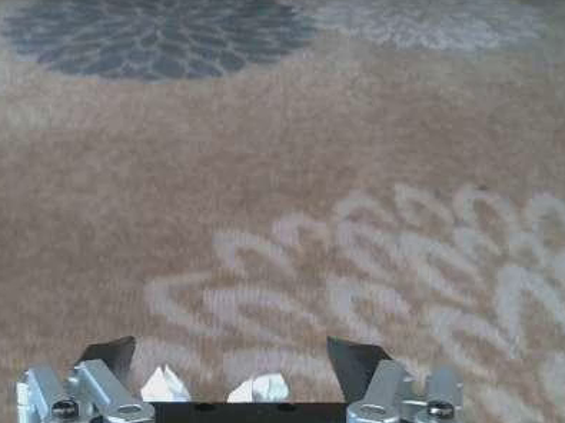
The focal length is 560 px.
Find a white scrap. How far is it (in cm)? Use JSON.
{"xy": [256, 387], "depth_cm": 23.3}
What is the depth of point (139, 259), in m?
0.330
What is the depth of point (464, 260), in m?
0.332
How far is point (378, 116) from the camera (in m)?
0.487
